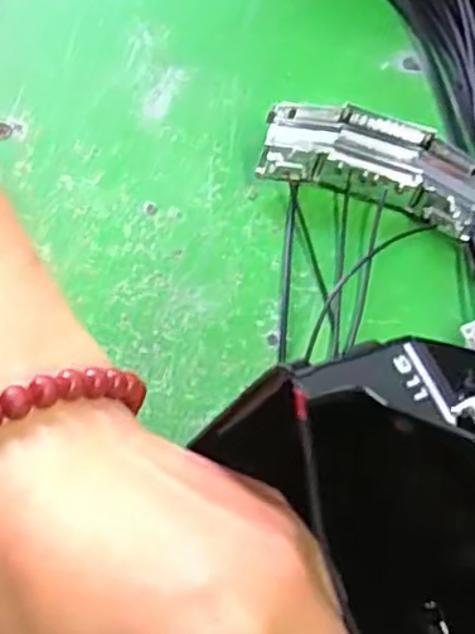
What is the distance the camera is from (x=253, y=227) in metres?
0.328

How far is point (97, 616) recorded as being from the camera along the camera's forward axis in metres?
0.163

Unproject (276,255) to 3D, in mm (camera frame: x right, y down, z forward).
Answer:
(16, -27, 322)

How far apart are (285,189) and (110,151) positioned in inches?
3.17

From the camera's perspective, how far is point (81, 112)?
0.341 metres

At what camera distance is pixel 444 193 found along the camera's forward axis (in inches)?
13.03

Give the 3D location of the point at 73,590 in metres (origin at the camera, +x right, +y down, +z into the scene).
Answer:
(-0.035, 0.058, 0.166)

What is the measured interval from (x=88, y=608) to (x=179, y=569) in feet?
0.067

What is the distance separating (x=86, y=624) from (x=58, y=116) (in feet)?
0.792

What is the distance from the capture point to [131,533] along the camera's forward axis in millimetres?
173

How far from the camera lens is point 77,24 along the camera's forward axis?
1.197 feet

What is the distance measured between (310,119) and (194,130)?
2.13 inches

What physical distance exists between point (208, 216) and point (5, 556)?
0.622 ft

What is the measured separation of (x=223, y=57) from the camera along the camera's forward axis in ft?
1.192

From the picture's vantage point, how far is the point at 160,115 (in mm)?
347

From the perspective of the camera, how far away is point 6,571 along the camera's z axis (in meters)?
0.169

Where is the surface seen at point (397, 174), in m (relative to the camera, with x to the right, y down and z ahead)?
(0.070, -0.064, 0.334)
